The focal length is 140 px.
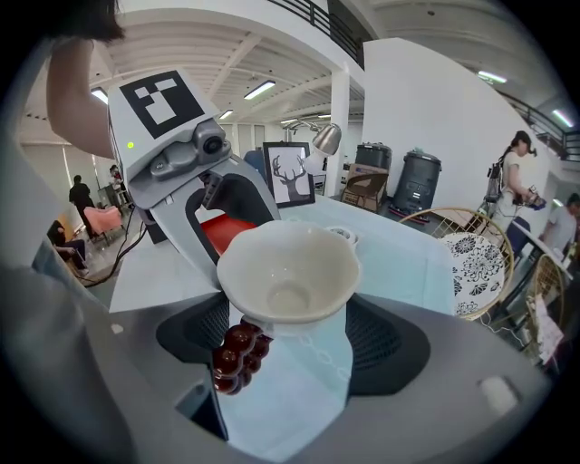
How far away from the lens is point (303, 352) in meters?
0.111

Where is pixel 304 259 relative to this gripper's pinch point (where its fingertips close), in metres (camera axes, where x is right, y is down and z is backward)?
(0.020, -0.025, -0.010)

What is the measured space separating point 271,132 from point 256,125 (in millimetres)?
678

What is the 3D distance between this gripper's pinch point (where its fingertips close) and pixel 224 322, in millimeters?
49

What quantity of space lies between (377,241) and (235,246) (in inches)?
11.13

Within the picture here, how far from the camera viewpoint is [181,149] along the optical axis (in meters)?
0.083

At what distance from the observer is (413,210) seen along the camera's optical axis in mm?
1695

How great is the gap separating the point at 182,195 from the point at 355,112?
526.6 centimetres

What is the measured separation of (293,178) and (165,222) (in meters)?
0.374

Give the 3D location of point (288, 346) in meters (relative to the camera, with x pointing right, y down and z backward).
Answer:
(0.000, 0.125, -0.117)

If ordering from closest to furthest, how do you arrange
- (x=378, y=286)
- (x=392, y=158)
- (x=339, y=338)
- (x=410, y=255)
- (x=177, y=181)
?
1. (x=177, y=181)
2. (x=339, y=338)
3. (x=378, y=286)
4. (x=410, y=255)
5. (x=392, y=158)

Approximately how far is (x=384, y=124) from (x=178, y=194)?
131.22 inches

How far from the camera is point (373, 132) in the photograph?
218.3 centimetres

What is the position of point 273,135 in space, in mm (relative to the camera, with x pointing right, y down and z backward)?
(-639, -3860, -5096)

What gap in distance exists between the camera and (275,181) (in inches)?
15.49

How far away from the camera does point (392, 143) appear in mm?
1980

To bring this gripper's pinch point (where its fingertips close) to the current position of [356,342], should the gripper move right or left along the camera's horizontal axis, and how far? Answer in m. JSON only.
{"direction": "right", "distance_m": 0.049}

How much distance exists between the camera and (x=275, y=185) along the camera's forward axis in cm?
39.6

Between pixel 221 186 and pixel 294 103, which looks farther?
pixel 294 103

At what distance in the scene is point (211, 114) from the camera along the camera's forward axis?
8.6cm

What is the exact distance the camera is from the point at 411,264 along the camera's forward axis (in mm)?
199

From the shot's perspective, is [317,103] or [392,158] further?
[317,103]

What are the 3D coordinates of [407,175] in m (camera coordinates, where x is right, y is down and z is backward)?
(1.822, -0.800, -1.635)

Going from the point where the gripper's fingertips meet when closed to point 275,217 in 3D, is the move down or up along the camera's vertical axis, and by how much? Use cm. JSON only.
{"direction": "up", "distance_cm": 6.4}

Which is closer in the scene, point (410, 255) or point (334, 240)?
point (334, 240)

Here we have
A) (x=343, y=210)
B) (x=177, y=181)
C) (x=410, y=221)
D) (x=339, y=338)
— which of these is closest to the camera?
(x=177, y=181)

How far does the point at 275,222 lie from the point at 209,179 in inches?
3.16
